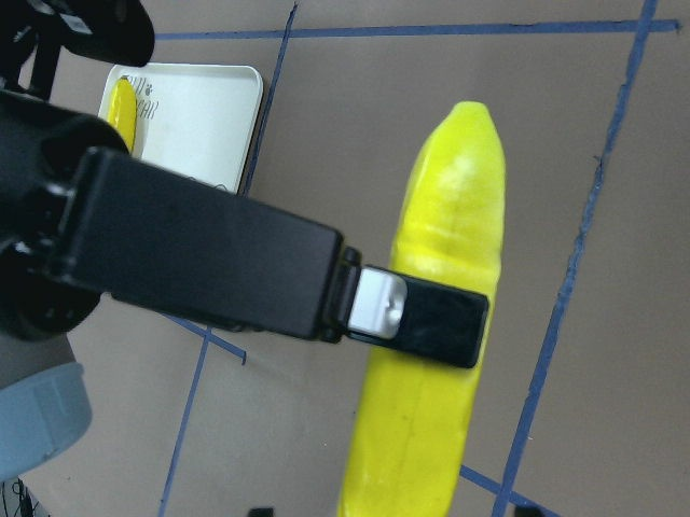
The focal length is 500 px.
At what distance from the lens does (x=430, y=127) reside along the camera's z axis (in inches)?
19.44

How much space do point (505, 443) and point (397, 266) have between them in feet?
1.052

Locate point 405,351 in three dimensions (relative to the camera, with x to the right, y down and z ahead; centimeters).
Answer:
(1.7, 2.8, 14.4)

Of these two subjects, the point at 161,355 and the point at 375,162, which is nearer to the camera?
the point at 375,162

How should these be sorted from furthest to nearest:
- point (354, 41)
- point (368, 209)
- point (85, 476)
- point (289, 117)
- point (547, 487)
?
point (85, 476) → point (289, 117) → point (354, 41) → point (368, 209) → point (547, 487)

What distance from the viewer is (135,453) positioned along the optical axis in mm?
703

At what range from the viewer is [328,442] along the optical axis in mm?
521

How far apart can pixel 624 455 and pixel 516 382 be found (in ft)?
0.298

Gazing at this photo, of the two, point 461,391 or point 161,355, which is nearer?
point 461,391

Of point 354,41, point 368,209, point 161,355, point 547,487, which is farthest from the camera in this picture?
point 161,355

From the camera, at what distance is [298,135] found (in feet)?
1.953

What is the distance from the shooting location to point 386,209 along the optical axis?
0.513m

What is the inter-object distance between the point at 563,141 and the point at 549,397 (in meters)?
0.213

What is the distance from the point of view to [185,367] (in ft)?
2.173

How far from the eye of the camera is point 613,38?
40.6 cm

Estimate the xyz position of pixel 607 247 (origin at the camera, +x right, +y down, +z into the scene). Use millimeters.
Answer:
(205, -8, 392)

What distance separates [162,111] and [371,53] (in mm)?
375

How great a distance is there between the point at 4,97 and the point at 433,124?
0.412m

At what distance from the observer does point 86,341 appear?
808mm

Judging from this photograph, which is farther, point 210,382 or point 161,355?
point 161,355

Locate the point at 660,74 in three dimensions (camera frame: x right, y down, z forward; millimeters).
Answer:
(243, -141, 384)

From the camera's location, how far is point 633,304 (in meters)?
0.377

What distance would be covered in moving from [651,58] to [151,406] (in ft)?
2.289
